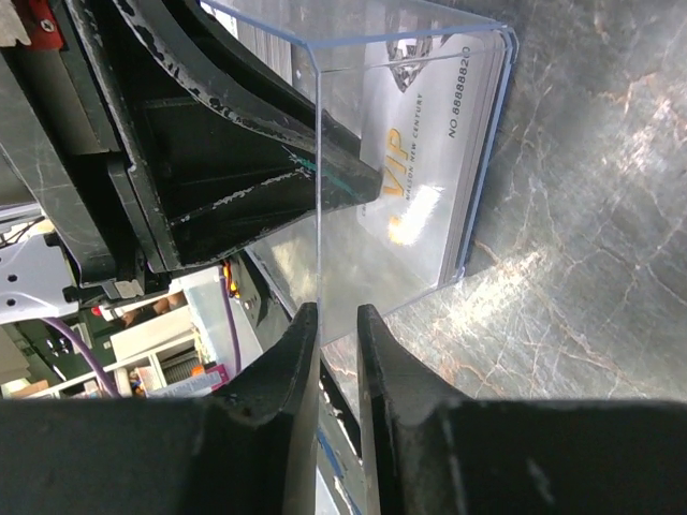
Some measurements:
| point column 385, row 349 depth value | 4.0 inches |
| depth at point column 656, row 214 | 4.2 inches |
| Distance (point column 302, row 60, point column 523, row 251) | 5.9 inches |
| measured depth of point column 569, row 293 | 5.3 inches |
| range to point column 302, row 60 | 9.1 inches |
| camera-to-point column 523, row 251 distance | 5.7 inches |
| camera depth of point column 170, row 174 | 5.8 inches |
